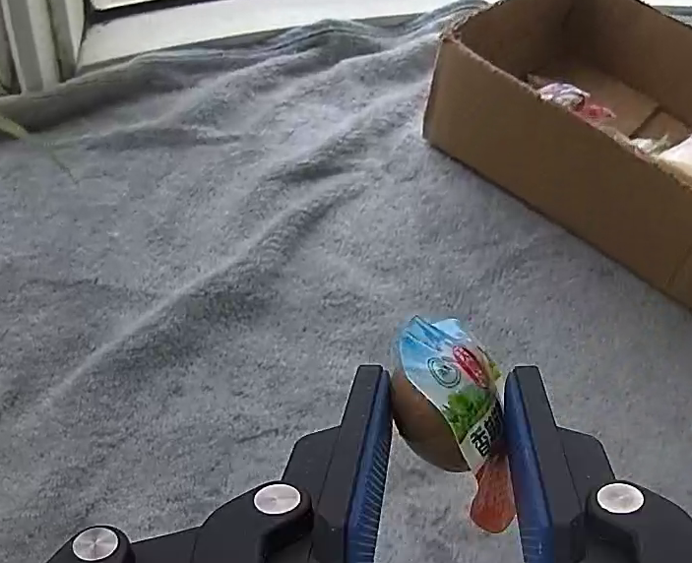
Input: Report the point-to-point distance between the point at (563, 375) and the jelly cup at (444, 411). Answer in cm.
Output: 13.8 centimeters
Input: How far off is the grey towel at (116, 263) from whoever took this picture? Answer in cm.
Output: 24.6 centimeters
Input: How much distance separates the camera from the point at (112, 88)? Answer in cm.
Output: 31.2 centimeters
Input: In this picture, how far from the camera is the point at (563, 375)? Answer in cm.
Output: 22.5 centimeters
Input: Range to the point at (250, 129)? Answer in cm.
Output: 30.6 centimeters
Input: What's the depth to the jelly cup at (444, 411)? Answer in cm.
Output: 10.6 centimeters
